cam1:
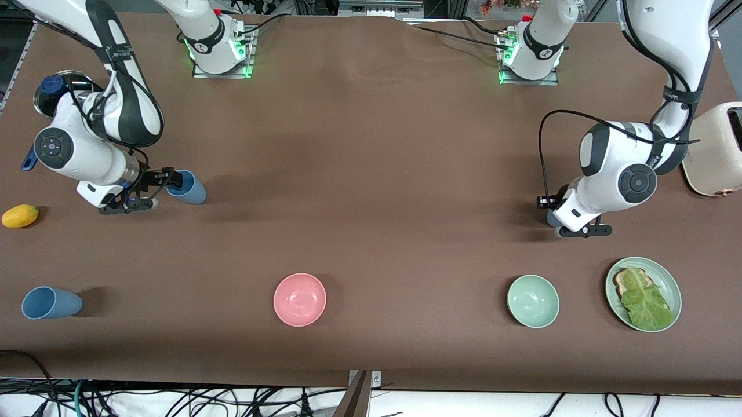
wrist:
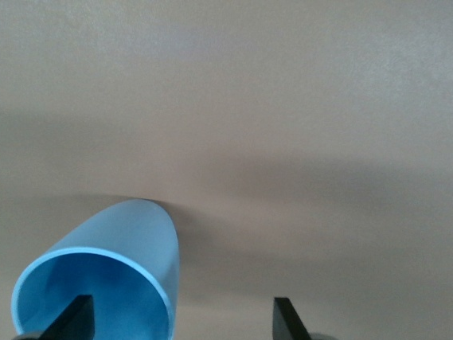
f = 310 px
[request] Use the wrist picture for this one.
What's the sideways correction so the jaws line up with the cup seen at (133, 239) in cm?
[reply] 3 to the left
